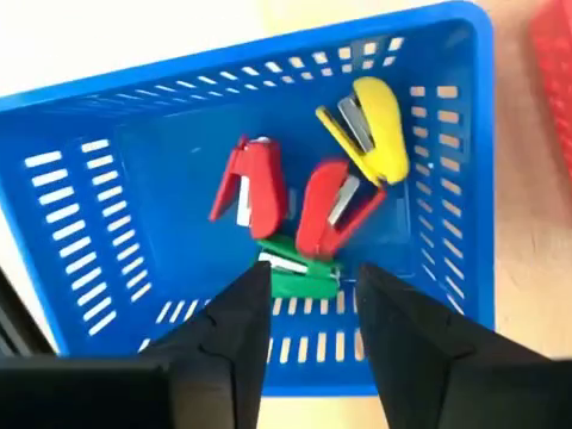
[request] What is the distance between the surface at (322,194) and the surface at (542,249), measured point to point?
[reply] 3.6 inches
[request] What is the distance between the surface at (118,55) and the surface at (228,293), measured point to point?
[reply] 5.0 inches
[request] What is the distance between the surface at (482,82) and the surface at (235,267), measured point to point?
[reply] 5.0 inches
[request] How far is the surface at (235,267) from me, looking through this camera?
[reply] 7.2 inches
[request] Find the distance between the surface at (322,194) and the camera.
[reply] 5.9 inches
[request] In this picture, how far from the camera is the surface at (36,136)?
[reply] 5.3 inches
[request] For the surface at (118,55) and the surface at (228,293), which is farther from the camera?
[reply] the surface at (118,55)
